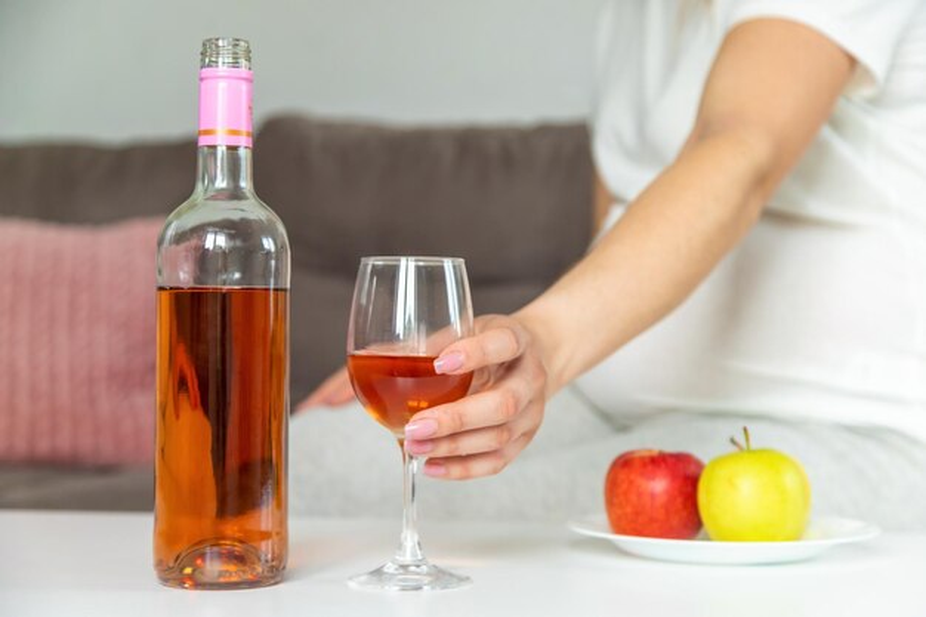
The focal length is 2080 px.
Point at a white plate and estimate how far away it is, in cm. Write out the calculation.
Position in the image: (735, 551)
Opposite edges: (573, 530), (877, 533)
Size in pixels = sqrt((877 - 573)^2 + (533 - 530)^2) = 304 px
Actual size: about 19.3 cm
Depth = focal length * actual size / size in pixels = 2080 * 19.3 / 304 = 132.1 cm
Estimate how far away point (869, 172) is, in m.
1.743
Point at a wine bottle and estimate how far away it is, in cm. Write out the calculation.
Position in the image: (221, 354)
Opposite edges: (221, 585), (225, 39)
Size in pixels = sqrt((225 - 221)^2 + (585 - 39)^2) = 546 px
Actual size: about 30.6 cm
Depth = focal length * actual size / size in pixels = 2080 * 30.6 / 546 = 116.6 cm
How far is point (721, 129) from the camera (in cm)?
154.7
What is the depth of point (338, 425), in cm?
173.8
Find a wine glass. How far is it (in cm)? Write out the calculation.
Position in the image: (407, 376)
Opposite edges: (404, 589), (407, 258)
Size in pixels = sqrt((407 - 404)^2 + (589 - 258)^2) = 331 px
Actual size: about 18.8 cm
Depth = focal length * actual size / size in pixels = 2080 * 18.8 / 331 = 118.1 cm
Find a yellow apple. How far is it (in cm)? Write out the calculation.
Position in the image: (753, 496)
Opposite edges: (698, 491), (809, 500)
Size in pixels = sqrt((809 - 698)^2 + (500 - 491)^2) = 111 px
Actual size: about 7.2 cm
Depth = focal length * actual size / size in pixels = 2080 * 7.2 / 111 = 134.9 cm
